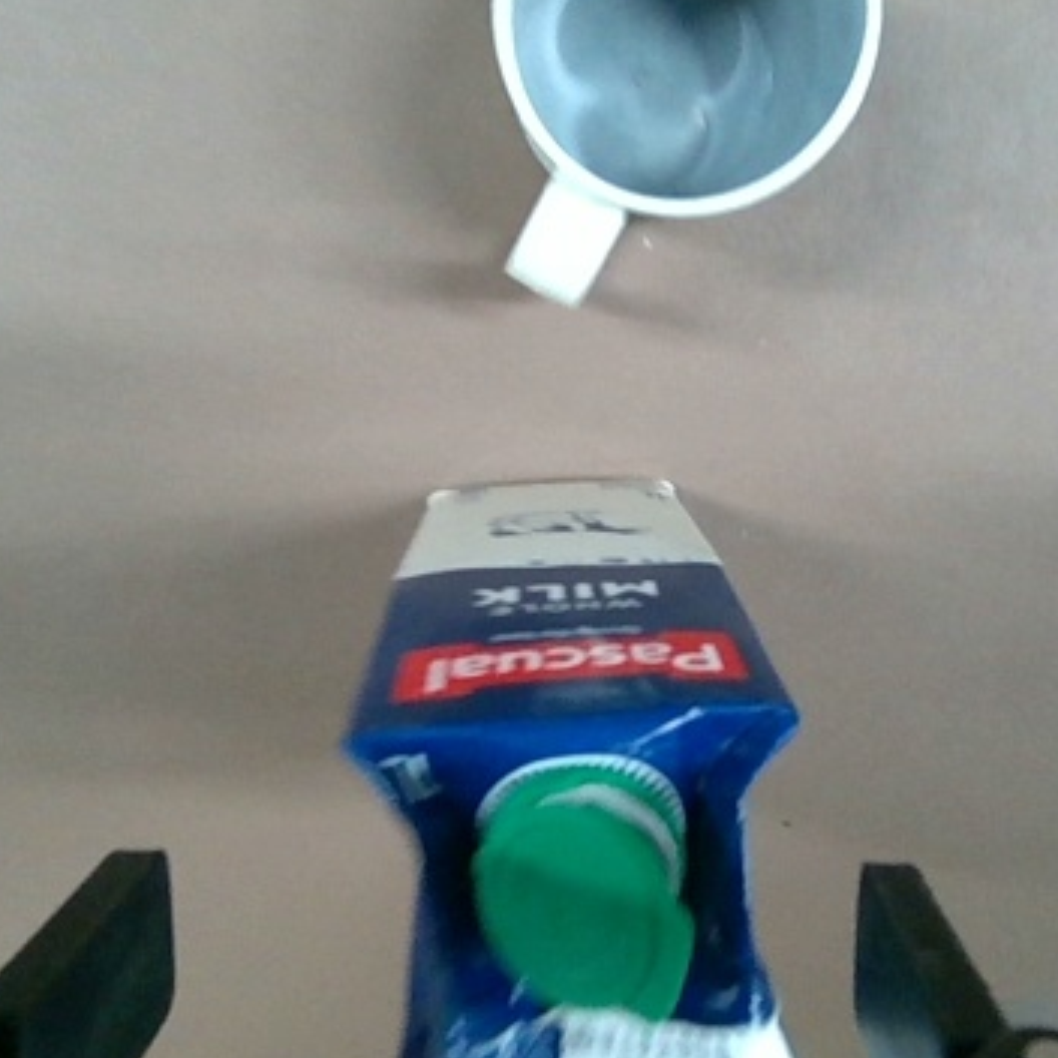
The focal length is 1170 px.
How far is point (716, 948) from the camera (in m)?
0.180
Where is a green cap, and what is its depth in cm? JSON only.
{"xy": [584, 834], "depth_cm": 17.2}
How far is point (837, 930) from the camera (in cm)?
38.6
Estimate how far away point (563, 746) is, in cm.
18.0
